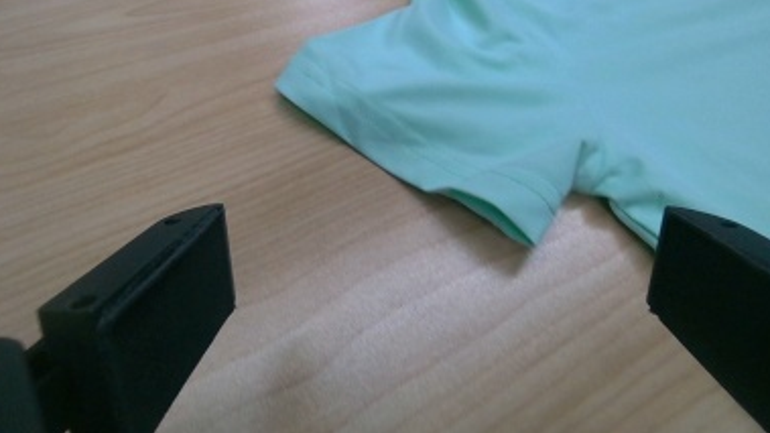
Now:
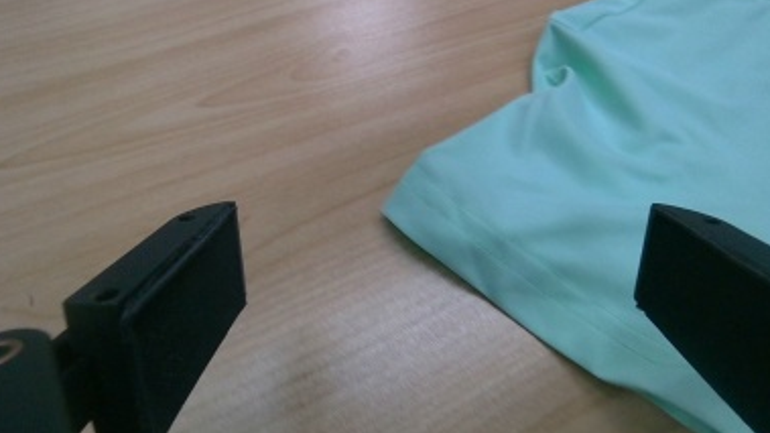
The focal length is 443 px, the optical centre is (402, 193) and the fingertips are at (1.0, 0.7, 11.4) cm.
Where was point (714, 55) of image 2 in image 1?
out of view
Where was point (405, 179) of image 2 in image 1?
[292, 60]
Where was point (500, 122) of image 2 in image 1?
[379, 25]
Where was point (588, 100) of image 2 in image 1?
[452, 11]
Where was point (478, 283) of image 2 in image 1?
[342, 132]
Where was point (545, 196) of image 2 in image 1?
[405, 72]
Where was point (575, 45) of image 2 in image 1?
out of view
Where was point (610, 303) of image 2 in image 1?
[444, 147]
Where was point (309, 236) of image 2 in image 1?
[214, 107]
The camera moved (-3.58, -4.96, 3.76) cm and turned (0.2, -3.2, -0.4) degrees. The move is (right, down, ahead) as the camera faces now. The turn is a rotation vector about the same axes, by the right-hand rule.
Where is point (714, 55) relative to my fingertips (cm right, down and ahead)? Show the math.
In image 1: out of view, so can't triangulate
Depth by eye ≈ 18.4 cm
Right of the camera ≈ 13.1 cm
Down from the camera ≈ -5.8 cm
Offset = (right, down, depth) - fingertips = (13.1, -5.8, 18.4) - (1.0, 0.7, 11.4) = (12.1, -6.5, 7.0) cm
Between the fingers? no
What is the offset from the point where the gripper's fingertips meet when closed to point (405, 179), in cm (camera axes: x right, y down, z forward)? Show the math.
In image 1: (292, 60)
Lens distortion: small
With the camera's turn undone = (292, 60) rotated by (-0.2, 3.2, 0.4) degrees = (319, 63)
Disparity in y = 63 - 179 = -116 px
Pixels from centre = 63 - 193 = -130 px
Depth = (focal length · move down - pixels from centre · move ahead) / disparity = (443 · (-4.96) - (-130) · 3.76) / (-116) = (-2197.28 - (-488.8)) / (-116) = -1708.48 / (-116) = 14.7 cm
Right of the camera = (x - centre x) · depth / focal length = (405 - 402) · 14.7 / 443 = 0.1 cm
Down from the camera = (y - centre y) · depth / focal length = (179 - 193) · 14.7 / 443 = -0.5 cm
Offset = (right, down, depth) - fingertips = (0.1, -0.5, 14.7) - (1.0, 0.7, 11.4) = (-0.9, -1.2, 3.3) cm
Between the fingers? no
